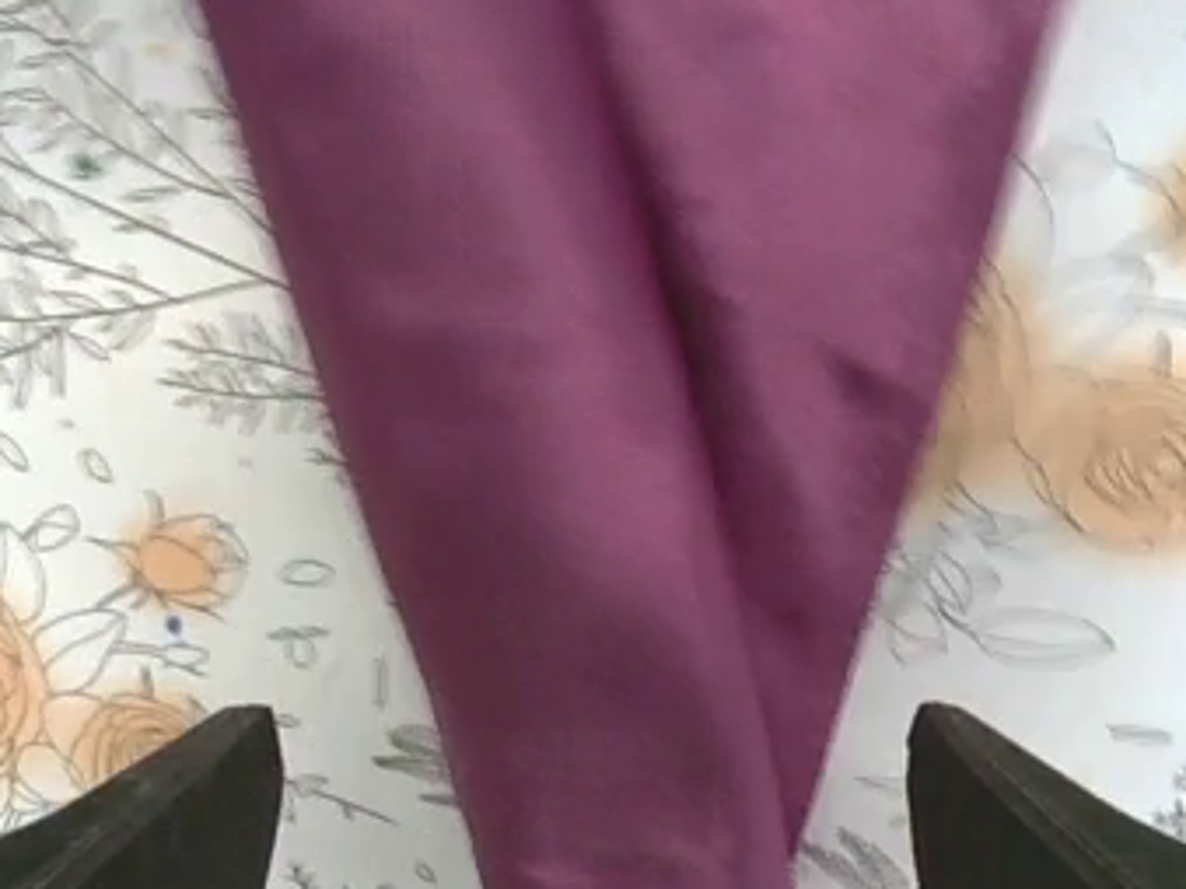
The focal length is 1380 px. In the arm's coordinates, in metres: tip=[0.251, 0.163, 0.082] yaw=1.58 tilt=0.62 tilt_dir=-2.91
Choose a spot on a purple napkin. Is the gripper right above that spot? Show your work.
Purple napkin: pixel (627, 19)
Spot straight below the gripper: (642, 624)
Gap right in the picture ≈ -0.006 m
Gap up in the picture ≈ 0.081 m
Picture right, in the arm's axes = (cos(yaw), sin(yaw)) = (cos(1.58), sin(1.58)) = (-0.009, 1.000)
Picture up, in the arm's axes = (-sin(yaw), cos(yaw)) = (-1.000, -0.009)
Move = gap right × picture right + gap up × picture up = -0.006 × (-0.009, 1.000) + 0.081 × (-1.000, -0.009) = (-0.081, -0.007) m
Target = tip + move = (0.251, 0.163) + (-0.081, -0.007) = (0.170, 0.156) m
Distance to move = √((-0.081)² + (-0.007)²) = 0.081 m
Lined up (within 0.02 m)? 0.081 ≥ 0.02, so no
